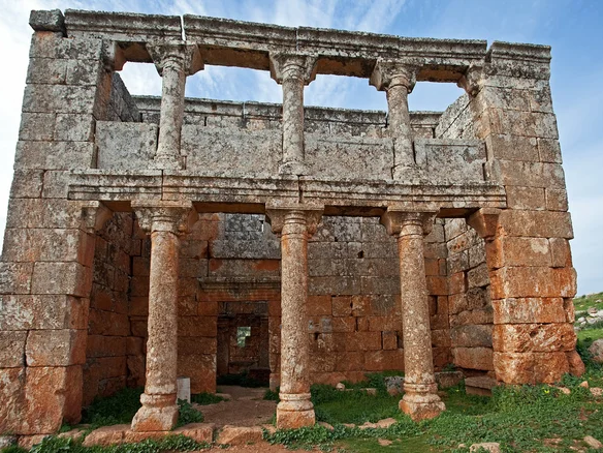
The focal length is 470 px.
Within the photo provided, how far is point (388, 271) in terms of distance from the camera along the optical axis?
11244 millimetres

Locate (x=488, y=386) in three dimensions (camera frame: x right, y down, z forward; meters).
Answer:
(3.42, 2.91, 8.53)

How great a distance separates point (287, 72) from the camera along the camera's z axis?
8.10 metres

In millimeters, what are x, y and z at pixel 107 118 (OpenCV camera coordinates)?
(-3420, -1905, 8296)

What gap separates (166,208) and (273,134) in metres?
2.15

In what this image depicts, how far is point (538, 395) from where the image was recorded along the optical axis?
7.19 metres

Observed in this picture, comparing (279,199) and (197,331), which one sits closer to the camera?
(279,199)

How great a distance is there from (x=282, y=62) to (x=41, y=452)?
6.78 m

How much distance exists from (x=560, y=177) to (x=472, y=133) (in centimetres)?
182

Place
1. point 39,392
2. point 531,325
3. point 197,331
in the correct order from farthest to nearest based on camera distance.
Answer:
1. point 197,331
2. point 531,325
3. point 39,392

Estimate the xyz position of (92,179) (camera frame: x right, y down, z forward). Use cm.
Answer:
(-321, -72, 720)

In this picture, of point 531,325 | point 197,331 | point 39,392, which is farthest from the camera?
point 197,331

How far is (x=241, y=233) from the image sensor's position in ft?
36.6

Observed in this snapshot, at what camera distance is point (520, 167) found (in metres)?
8.24

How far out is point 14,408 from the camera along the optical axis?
6.35m

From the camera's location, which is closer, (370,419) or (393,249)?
(370,419)

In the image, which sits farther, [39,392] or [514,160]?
[514,160]

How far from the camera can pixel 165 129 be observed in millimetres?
7561

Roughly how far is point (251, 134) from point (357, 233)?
453 centimetres

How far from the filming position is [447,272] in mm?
11266

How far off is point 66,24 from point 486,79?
7355 millimetres

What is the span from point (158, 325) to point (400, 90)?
5.64 meters

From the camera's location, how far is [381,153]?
811cm
